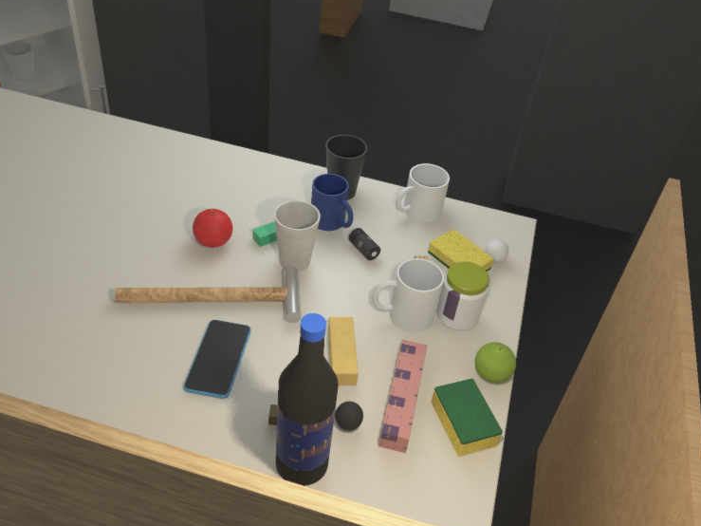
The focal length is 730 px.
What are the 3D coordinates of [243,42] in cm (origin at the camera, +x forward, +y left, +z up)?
(243.7, 35.8, 73.7)

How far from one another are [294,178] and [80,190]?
427 millimetres

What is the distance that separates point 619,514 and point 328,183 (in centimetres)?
77.2

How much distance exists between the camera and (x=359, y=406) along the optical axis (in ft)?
3.573

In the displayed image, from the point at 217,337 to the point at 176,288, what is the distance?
0.122 meters

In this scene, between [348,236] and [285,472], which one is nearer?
[285,472]

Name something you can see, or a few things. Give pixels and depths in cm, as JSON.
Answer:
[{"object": "sponge", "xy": [458, 251], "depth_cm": 137.1}, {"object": "jar", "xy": [463, 295], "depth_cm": 120.5}, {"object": "phone", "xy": [217, 359], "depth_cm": 116.2}, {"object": "cup", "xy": [346, 164], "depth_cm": 141.9}]

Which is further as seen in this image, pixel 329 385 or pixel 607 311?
pixel 607 311

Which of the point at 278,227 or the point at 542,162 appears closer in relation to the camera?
the point at 278,227

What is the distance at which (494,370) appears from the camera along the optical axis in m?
1.149

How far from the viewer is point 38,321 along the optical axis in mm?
1196

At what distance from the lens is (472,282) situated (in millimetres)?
1207

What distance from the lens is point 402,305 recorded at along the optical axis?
121.7cm

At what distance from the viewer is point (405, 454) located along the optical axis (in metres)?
1.077

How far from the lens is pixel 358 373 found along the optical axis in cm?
114.0

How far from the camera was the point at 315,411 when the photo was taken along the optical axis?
90.5cm

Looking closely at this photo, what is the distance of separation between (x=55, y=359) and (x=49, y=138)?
614 millimetres

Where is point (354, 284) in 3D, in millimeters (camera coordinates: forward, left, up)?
(1323, -7, -39)
